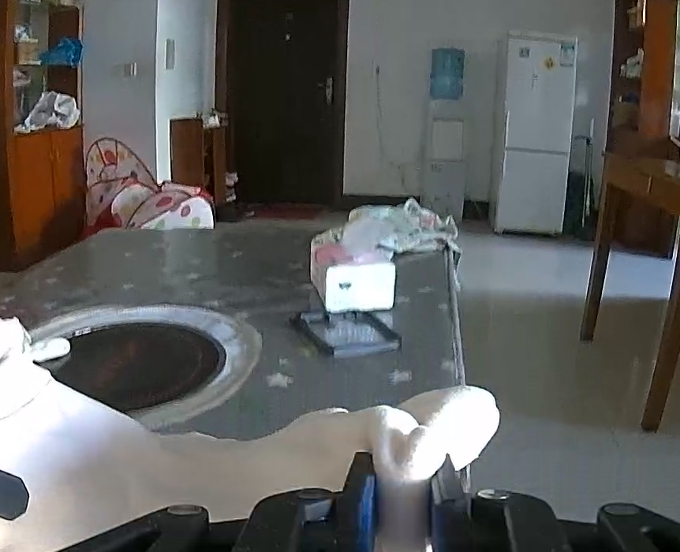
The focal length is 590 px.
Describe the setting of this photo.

It is a room in a home, with a table covered in a dark grey star-patterned cloth and a pale, shiny floor.

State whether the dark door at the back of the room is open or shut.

Shut

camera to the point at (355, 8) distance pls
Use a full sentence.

Seen from the camera, the point at (355, 8) lies at a depth of 4.18 m.

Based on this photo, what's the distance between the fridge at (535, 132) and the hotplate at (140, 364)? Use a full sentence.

Going straight from the fridge at (535, 132) to the hotplate at (140, 364) covers 3.75 m.

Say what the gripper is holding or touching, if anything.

The gripper is holding a piece of white or cream cloth between its black jaws.

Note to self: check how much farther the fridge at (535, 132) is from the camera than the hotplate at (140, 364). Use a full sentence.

Taking the hotplate at (140, 364) as the reference, the fridge at (535, 132) is farther away by 3.24 m.

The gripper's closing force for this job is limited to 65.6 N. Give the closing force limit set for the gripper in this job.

The gripper's closing force limit is 65.6 N.

